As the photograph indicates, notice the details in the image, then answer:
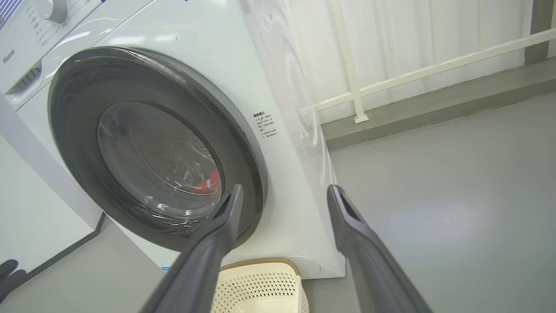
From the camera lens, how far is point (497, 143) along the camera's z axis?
72.5 cm

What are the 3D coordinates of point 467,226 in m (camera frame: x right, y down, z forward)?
(0.497, 0.183, 0.529)

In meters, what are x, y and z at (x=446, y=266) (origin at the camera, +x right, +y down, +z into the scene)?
(0.397, 0.256, 0.475)

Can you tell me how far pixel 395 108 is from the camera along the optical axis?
3.596 feet

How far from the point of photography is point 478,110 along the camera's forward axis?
91.0cm

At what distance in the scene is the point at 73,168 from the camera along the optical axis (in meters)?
0.462

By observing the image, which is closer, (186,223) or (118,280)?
(186,223)

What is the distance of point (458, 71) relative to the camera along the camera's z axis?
1033mm

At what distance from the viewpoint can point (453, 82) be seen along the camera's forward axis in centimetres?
106.0

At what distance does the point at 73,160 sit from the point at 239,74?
1.421ft

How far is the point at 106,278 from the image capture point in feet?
3.439

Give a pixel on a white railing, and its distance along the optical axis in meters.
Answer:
[392,82], 1.016 meters

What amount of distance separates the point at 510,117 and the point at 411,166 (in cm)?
45.6

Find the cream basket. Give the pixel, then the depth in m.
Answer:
(260, 282), 0.563 m

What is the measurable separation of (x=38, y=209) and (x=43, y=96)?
1608 millimetres

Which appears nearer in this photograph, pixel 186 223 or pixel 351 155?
pixel 186 223

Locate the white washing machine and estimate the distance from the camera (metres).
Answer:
(182,52), 0.325 metres

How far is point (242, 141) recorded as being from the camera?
1.122ft

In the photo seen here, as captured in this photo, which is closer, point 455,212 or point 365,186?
point 455,212

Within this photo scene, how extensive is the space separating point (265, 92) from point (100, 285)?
133.3 cm
